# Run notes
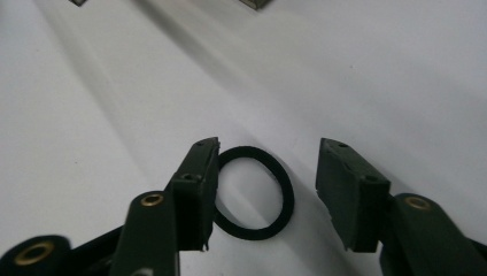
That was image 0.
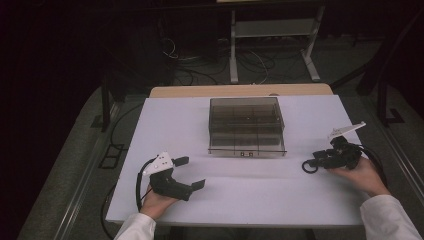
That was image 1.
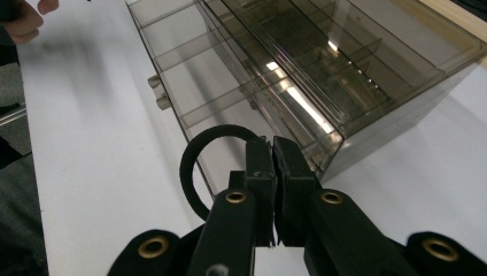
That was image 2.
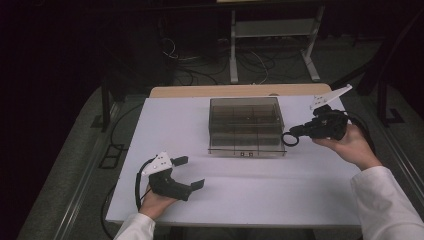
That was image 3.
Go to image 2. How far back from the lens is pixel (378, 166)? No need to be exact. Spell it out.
Twenty-five centimetres.

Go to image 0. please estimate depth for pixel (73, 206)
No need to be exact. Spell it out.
Fifteen centimetres.

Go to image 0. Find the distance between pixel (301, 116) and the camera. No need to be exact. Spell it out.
Thirteen centimetres.

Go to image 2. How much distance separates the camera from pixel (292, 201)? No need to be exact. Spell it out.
Seven centimetres.

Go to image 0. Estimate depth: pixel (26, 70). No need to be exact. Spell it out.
Twenty-one centimetres.

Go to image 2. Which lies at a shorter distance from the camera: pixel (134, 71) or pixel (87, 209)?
Pixel (87, 209).

